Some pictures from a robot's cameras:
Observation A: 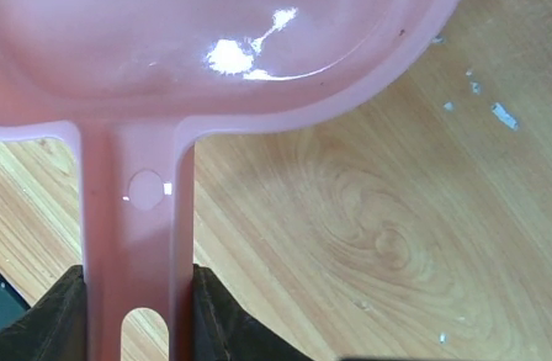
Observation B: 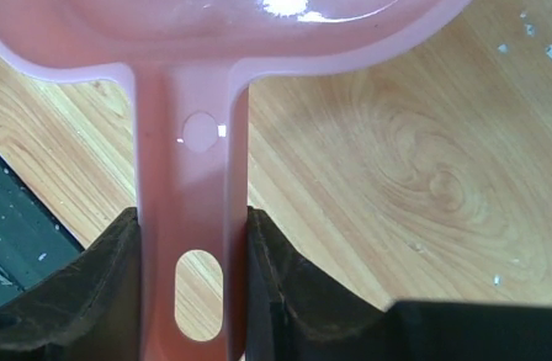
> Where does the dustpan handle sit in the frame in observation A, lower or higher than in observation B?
Lower
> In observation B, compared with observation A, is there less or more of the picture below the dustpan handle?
More
